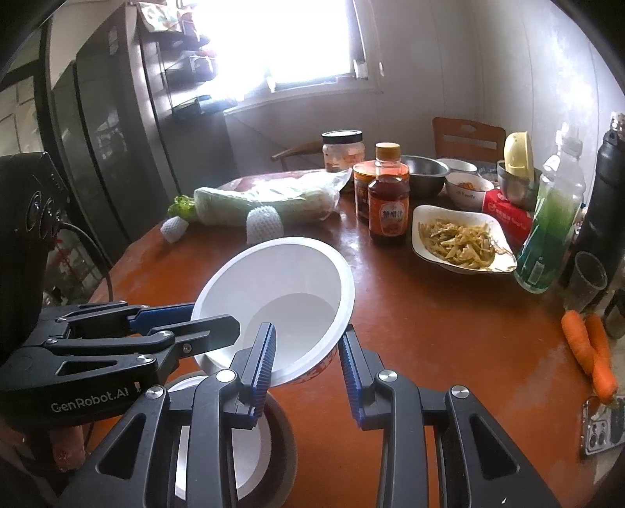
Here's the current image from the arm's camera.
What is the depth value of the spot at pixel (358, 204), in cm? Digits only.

41.8

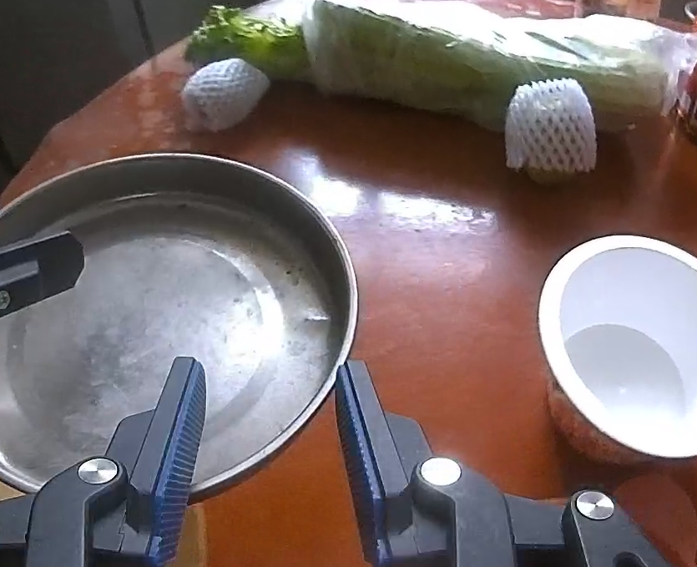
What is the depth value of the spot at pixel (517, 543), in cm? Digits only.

7.3

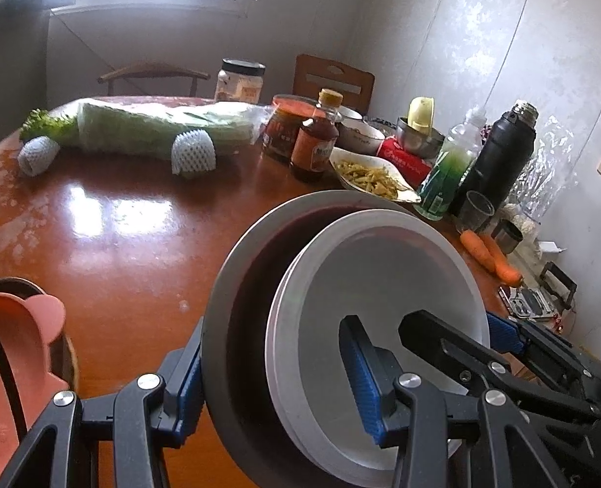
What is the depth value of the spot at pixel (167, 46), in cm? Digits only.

103.2

